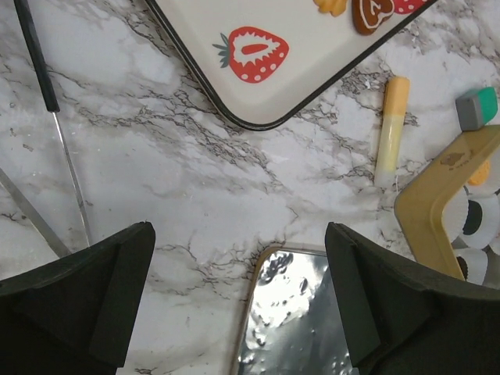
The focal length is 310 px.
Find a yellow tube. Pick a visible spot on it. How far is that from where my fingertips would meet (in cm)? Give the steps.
Where the fingertips would meet: pixel (238, 230), depth ~ 14.9 cm
Yellow tube: pixel (398, 87), depth ~ 31.8 cm
Ahead = object depth - fingertip depth = 31.8 - 14.9 = 16.9 cm
Right of the fingertips ~ 16.0 cm
Down from the fingertips ~ -12.7 cm
Distance = sqrt(ahead**2 + right**2 + down**2) = sqrt(16.9**2 + 16.0**2 + (-12.7)**2) = 26.5 cm
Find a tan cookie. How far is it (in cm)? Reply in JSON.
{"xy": [370, 13], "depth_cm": 29.4}
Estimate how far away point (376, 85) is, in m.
0.327
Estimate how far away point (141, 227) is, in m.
0.135
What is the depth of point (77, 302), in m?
0.085
